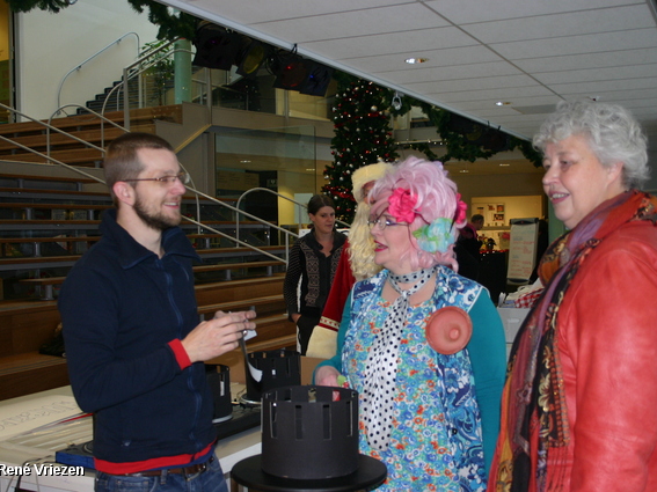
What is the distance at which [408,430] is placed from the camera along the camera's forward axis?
175 cm

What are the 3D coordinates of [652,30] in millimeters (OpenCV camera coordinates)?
(2222, -1476, 4701)

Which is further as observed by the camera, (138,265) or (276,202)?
(276,202)

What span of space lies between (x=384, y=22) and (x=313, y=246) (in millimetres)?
1542

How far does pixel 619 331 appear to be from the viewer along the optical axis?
1.22m

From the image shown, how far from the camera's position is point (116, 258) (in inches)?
65.8

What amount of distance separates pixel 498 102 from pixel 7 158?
638cm

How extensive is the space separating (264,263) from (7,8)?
6.59m

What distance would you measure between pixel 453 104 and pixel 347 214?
214 cm

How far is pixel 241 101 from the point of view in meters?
11.2

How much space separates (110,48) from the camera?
11924 millimetres

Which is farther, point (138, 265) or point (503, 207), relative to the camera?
point (503, 207)

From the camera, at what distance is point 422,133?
1375 cm

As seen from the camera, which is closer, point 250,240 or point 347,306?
point 347,306

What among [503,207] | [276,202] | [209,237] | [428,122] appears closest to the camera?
[209,237]

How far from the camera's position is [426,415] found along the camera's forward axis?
1.75 meters

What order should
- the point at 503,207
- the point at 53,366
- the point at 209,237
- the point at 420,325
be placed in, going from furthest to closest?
the point at 503,207, the point at 209,237, the point at 53,366, the point at 420,325

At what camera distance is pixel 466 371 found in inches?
69.1

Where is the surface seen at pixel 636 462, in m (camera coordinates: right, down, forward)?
(0.53, 0.38, 1.19)

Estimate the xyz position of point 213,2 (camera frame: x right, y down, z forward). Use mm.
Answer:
(-684, -1453, 4152)

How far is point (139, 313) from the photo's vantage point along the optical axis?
5.44 feet

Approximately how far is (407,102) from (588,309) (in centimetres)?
642

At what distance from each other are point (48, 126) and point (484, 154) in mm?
6218
